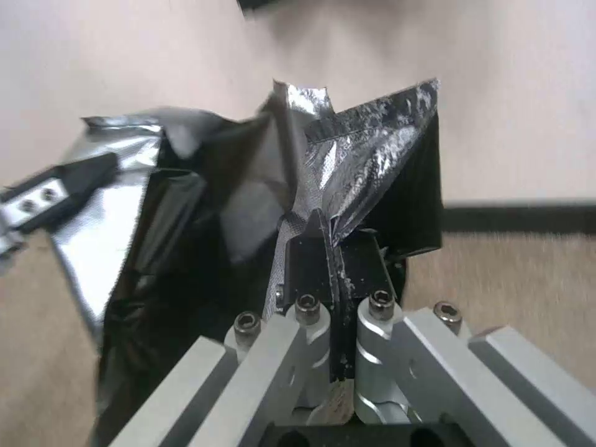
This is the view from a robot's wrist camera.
Length of the straight line joining point (313, 81) and point (572, 46), in millimetres? A rough figure will do.
Answer: 360 millimeters
Length of the straight line joining point (516, 39) and point (409, 39), in millimetres? A rough figure will do.
Answer: 139 millimeters
Length of the straight line joining point (445, 109) and point (470, 19), in millimetres? A rough figure will do.
Answer: 103 millimeters
Quick one: depth of point (445, 109), in millimetres? A rough figure will do.
Answer: 482 millimeters
Looking at this photo, what's the depth of point (531, 18), in millimetres? A rough figure will do.
Answer: 388 millimeters
Quick one: point (516, 39) nearer the lens than point (313, 81)?
Answer: yes
What distance separates point (409, 39) from the camera, in millimetres? A rough figure will do.
Answer: 447 millimeters
